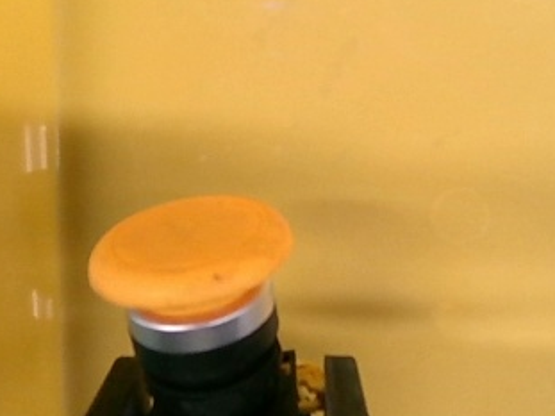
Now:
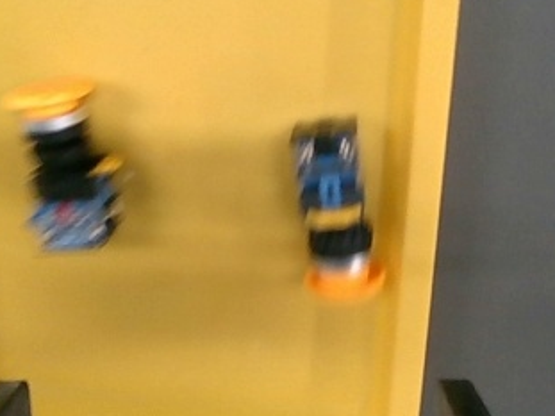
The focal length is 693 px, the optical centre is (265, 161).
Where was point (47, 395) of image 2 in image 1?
out of view
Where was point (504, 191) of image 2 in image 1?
out of view
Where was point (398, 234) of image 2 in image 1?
out of view
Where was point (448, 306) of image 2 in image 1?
out of view
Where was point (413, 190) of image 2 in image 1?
out of view
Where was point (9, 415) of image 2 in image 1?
on the gripper
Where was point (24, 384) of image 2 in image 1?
on the gripper
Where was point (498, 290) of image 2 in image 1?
out of view
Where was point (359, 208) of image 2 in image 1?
out of view
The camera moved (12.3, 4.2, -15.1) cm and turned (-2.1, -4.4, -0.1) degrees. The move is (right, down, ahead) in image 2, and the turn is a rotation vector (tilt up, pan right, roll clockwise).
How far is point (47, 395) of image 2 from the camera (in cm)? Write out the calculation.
Same point in image 1: out of view, so can't triangulate
Depth: about 39.2 cm
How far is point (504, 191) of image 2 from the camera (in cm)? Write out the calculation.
Same point in image 1: out of view, so can't triangulate
Depth: about 33.5 cm
